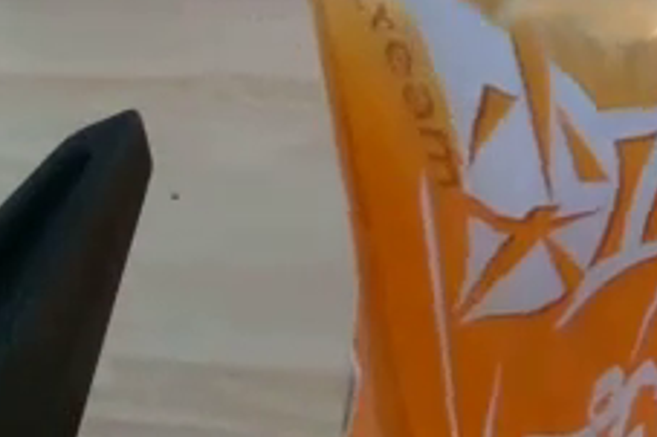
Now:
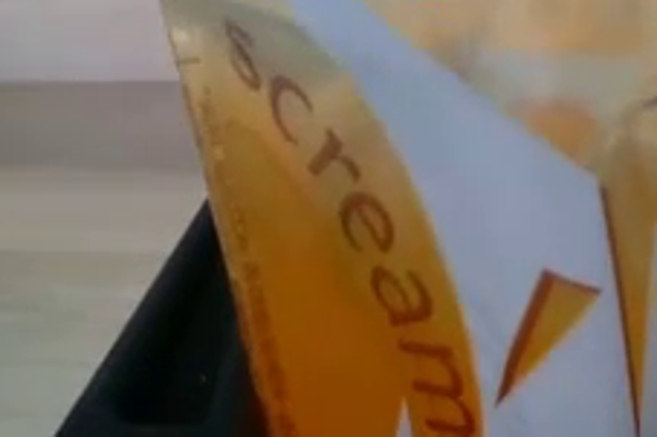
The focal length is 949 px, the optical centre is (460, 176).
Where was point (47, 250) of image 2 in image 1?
out of view
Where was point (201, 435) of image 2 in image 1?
on the gripper
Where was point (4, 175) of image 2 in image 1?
out of view
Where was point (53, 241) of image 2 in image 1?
out of view
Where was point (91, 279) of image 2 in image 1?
out of view
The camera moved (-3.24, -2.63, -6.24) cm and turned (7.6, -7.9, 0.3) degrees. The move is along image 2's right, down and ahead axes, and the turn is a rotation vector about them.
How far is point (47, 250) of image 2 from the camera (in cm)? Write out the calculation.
Same point in image 1: out of view, so can't triangulate
Depth ≈ 47.2 cm
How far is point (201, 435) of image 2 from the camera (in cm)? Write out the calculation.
Same point in image 1: it moves with the camera, so can't triangulate
Depth ≈ 7.9 cm
